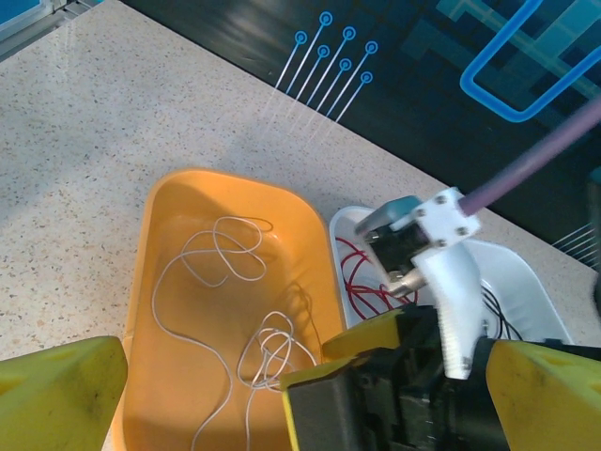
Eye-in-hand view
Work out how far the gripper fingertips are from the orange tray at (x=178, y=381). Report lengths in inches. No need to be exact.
9
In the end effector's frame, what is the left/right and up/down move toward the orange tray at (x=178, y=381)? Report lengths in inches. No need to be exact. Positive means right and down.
(-4, 6)
